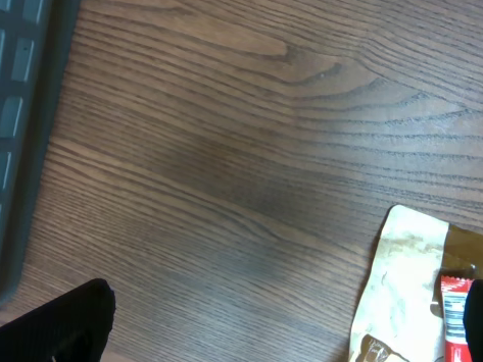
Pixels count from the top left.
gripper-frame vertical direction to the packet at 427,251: down
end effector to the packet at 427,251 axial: 124 millimeters
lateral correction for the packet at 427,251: right
